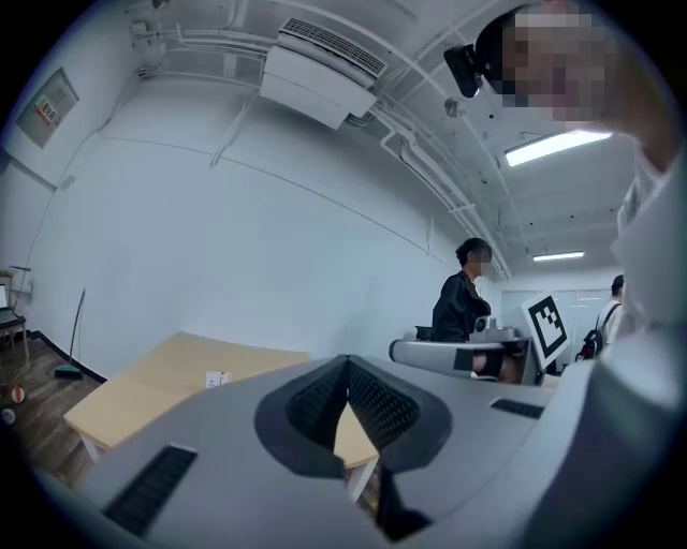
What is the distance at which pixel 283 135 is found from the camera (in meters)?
1.165

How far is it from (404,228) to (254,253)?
159.7cm

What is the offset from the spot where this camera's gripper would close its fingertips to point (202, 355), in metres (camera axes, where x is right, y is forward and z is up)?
(-0.781, 0.549, -0.386)

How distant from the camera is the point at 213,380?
0.403 m

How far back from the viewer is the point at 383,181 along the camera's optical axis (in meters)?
1.702

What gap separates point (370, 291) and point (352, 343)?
0.530 metres

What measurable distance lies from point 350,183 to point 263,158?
0.831 m

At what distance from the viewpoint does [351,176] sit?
1.492 meters

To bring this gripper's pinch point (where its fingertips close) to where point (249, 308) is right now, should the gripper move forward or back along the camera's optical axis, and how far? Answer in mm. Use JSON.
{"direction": "forward", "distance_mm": 934}

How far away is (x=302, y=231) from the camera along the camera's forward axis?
1.246 m

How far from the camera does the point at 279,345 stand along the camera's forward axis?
113.1 cm

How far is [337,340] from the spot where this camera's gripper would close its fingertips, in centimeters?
136.4

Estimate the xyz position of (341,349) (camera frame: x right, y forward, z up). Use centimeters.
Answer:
(-2.3, 138.5, -67.1)

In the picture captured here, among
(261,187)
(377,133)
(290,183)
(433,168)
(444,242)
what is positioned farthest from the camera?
(444,242)

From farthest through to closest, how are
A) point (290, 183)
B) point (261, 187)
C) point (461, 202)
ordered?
point (461, 202) → point (290, 183) → point (261, 187)

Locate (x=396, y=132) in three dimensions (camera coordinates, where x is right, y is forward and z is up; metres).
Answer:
(0.475, 1.155, 1.302)

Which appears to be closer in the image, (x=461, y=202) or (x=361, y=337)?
(x=361, y=337)

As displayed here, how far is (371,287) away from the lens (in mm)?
1564

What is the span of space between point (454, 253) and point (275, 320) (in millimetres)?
2839

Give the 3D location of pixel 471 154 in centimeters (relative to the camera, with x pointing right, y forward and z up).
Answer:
(181.6, 163.3, 171.8)

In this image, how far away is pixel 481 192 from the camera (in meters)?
2.245

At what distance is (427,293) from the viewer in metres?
2.022

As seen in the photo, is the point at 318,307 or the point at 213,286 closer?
the point at 213,286

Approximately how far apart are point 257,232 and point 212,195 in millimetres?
446

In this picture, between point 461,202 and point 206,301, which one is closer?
point 206,301

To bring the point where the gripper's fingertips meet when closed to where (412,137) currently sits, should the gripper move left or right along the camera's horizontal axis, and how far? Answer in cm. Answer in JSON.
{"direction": "right", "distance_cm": 62.8}

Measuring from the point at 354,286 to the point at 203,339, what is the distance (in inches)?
49.27
